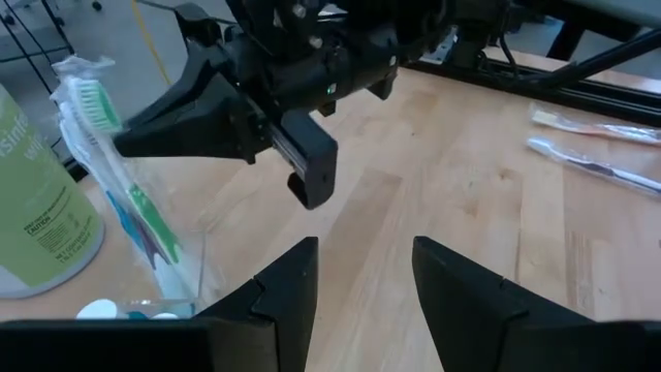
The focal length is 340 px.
Q: Need depth of the green-bristled toothbrush from the camera.
a) 79 cm
b) 18 cm
c) 163 cm
d) 38 cm
A: b
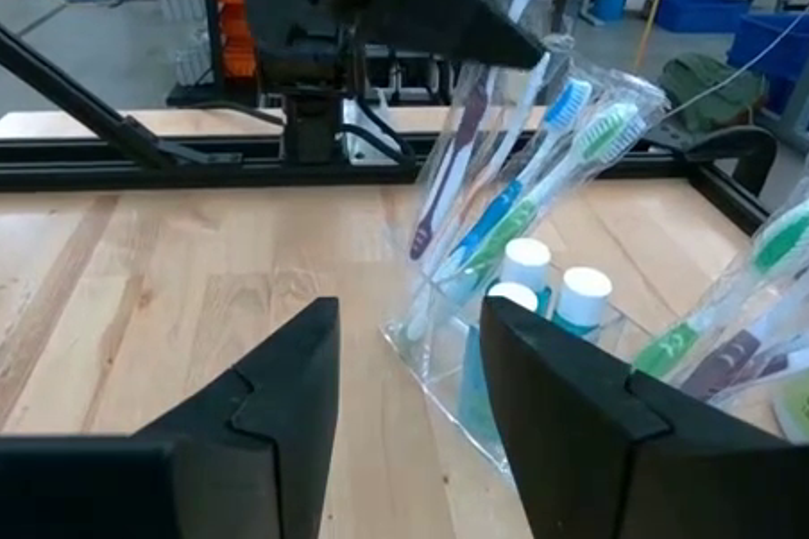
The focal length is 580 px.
Q: Need depth of the toothbrush located at 790,237 from the camera.
a) 30 cm
b) 53 cm
c) 17 cm
d) 92 cm
A: c
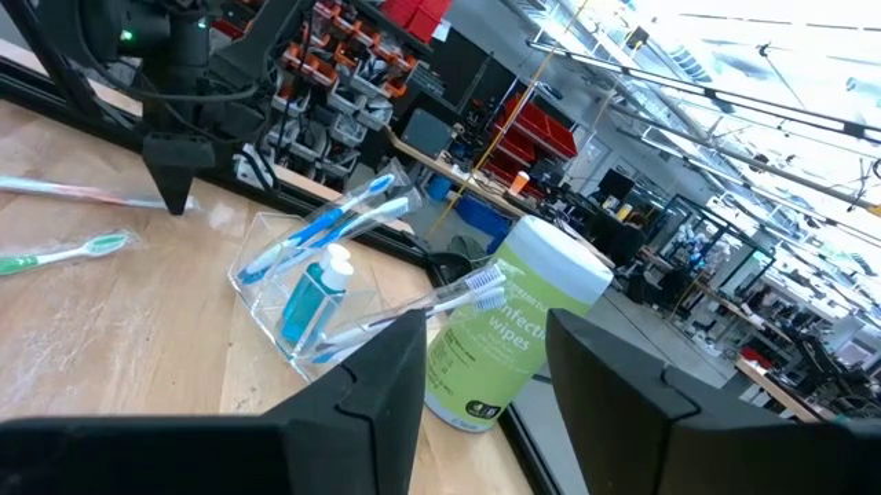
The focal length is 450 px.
Q: Need depth of the toothbrush located at 105,245 from the camera.
a) 63 cm
b) 37 cm
A: b
